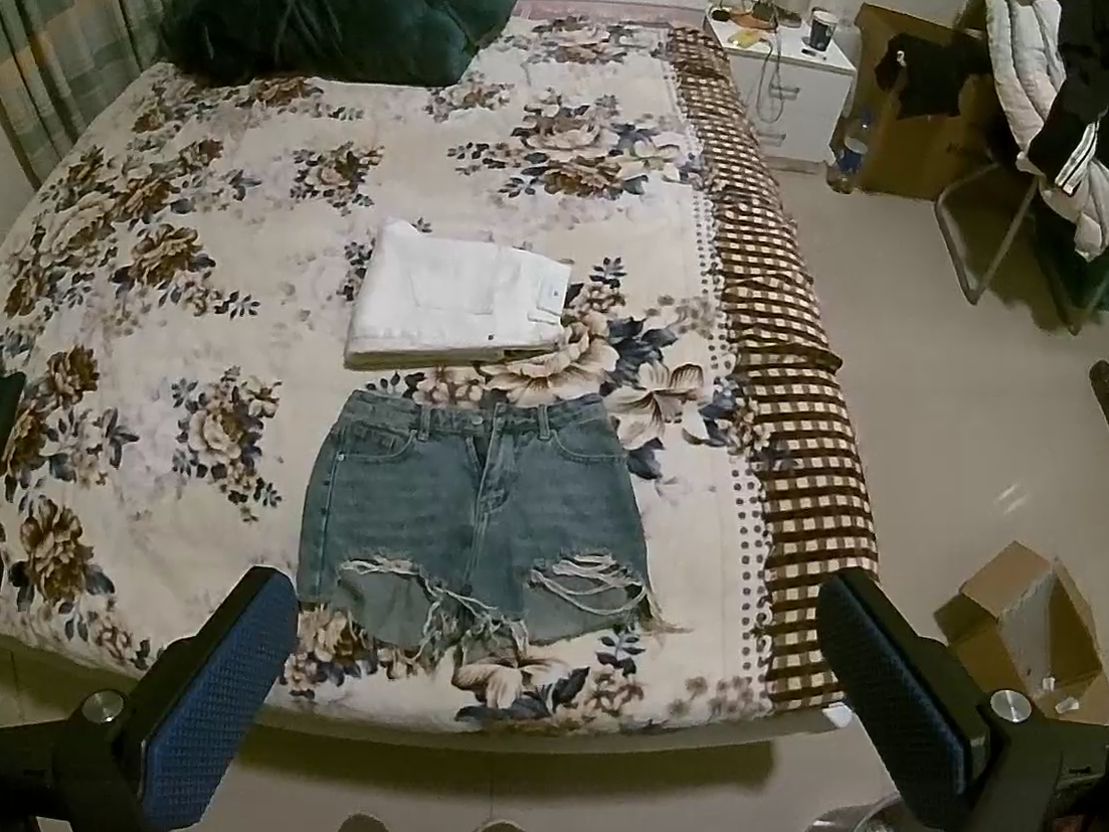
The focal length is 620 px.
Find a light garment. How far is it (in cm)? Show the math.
Position in the image: (435, 298)
Edges: (360, 288), (563, 332)
Size in pixels = sqrt((563 - 360)**2 + (332 - 288)**2) = 208 px
Actual size ~ 31.6 cm
Depth = focal length * actual size / size in pixels = 620 * 31.6 / 208 = 94.2 cm
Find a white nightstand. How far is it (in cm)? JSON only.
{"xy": [814, 79], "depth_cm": 169.2}
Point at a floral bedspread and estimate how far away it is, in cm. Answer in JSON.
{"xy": [172, 294], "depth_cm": 94.4}
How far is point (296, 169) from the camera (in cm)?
114.1
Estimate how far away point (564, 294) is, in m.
0.961
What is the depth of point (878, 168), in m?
1.884
